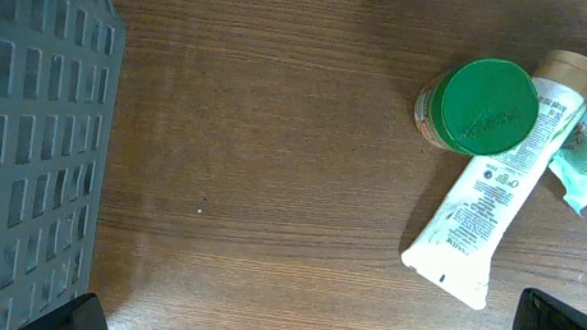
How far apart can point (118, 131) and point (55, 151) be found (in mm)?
100

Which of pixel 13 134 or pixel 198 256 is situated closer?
pixel 13 134

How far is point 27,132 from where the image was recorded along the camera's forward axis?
23.9 cm

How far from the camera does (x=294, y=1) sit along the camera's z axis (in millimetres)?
355

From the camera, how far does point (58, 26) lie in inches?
9.83

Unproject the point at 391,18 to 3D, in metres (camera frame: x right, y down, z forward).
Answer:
(0.084, -0.125, 0.350)

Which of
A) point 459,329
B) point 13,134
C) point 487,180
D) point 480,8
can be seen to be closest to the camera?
point 13,134

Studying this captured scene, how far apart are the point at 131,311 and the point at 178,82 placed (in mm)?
216

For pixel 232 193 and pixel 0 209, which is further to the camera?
pixel 232 193

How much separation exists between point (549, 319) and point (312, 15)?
12.56 inches

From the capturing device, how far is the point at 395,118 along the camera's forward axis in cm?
35.8

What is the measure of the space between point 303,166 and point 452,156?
130 mm

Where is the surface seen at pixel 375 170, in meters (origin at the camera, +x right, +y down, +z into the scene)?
(0.072, 0.005, 0.363)

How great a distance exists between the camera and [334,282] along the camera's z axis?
37.6cm

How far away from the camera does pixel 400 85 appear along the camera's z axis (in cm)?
35.5

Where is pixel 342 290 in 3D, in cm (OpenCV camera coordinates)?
(4.5, 11.5, 37.6)

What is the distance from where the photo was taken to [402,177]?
36.2 centimetres

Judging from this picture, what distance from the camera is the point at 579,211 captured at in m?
0.352

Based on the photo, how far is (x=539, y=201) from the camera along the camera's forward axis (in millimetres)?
356

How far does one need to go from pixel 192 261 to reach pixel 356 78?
0.722ft

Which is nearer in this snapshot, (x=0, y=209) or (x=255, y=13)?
(x=0, y=209)

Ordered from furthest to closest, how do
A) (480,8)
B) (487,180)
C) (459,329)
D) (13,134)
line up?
(459,329)
(480,8)
(487,180)
(13,134)

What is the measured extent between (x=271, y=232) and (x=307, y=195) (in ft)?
0.153
